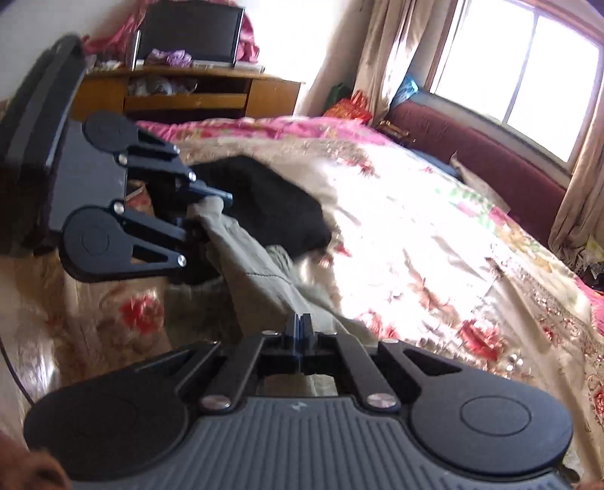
[request] Camera distance of pixel [183, 226] (m)? Just the number.
[reply] 0.17
[request] How far into the scene is pixel [304, 73], counting from the camera (m)? Just the number.
[reply] 1.83
[request] Depth of pixel [449, 203] from the viewer (m)? Just the number.
[reply] 0.77
[request] Pixel [351, 123] is less than 3 m from camera, true?
[reply] yes
[request] Depth reading at pixel [379, 67] (m)? Just the number.
[reply] 1.79
[request] Quick one: pixel [340, 354] nearer the lens than pixel [455, 109]?
[reply] yes
[request] need distance pixel [455, 109] to pixel [449, 203]
(in m) Just the number.
[reply] 1.57
